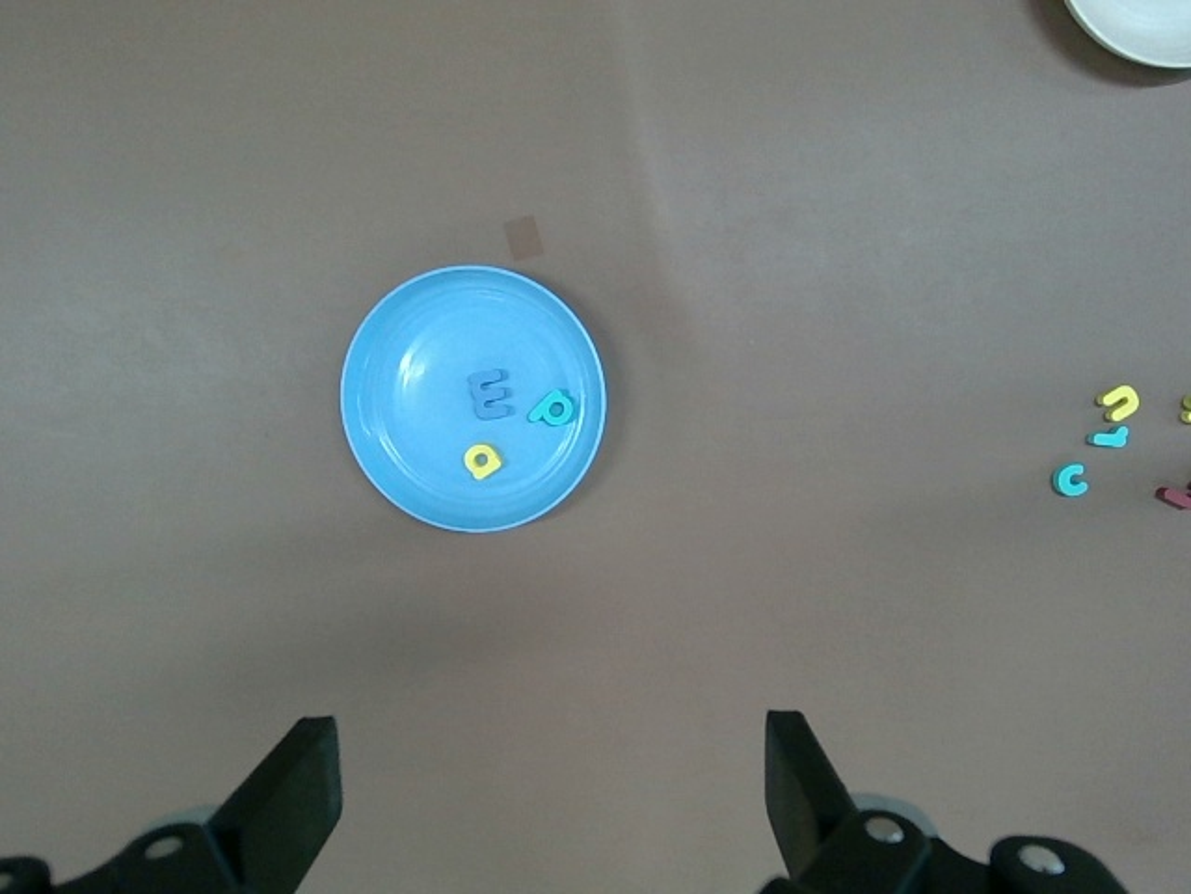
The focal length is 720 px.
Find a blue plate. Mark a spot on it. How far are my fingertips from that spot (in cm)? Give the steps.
Where the fingertips would meet: at (556, 728), depth ≈ 16.4 cm
Blue plate: at (473, 399), depth ≈ 55.6 cm
Forward = object depth − fingertip depth = 55.6 − 16.4 = 39.2 cm
Right of the fingertips ≈ -8.8 cm
Down from the fingertips ≈ -10.5 cm
Straight-line distance = √(forward² + right² + down²) = √(39.2² + (-8.8)² + (-10.5)²) = 41.5 cm
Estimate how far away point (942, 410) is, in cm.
55.8
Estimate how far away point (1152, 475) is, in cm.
56.2
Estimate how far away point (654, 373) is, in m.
0.556
